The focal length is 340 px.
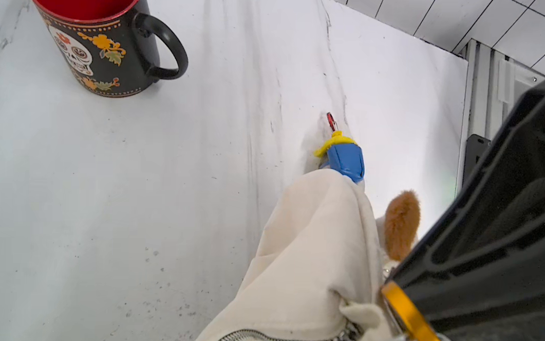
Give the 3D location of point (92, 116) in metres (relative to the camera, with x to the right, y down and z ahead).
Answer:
(-0.207, -0.057, 0.438)

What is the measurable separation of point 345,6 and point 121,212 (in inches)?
18.00

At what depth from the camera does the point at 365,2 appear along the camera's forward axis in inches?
24.44

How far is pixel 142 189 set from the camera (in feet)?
1.34

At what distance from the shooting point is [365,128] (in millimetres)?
488

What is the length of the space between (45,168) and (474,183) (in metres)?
0.43

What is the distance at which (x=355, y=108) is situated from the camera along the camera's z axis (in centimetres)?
50.0

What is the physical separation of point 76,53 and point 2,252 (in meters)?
0.20

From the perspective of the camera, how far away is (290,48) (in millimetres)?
527

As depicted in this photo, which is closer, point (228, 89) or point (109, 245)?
point (109, 245)

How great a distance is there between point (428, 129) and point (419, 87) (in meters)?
0.07

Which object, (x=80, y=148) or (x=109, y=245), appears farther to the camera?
(x=80, y=148)

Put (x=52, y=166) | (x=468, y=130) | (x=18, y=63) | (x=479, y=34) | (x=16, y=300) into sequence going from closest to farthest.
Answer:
1. (x=16, y=300)
2. (x=52, y=166)
3. (x=18, y=63)
4. (x=468, y=130)
5. (x=479, y=34)

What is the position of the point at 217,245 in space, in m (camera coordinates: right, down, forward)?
(-0.059, 0.080, 0.393)

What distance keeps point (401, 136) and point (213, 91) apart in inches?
10.67

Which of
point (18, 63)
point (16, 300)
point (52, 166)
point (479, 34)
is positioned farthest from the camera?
point (479, 34)

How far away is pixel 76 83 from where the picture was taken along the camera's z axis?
0.45 metres

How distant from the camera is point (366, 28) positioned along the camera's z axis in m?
0.57

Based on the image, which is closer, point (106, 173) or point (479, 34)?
point (106, 173)

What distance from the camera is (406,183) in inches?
18.11

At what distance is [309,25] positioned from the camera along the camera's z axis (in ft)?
1.81

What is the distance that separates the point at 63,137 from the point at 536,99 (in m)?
0.45

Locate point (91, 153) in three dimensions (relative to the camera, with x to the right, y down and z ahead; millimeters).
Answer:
(-201, -17, 419)
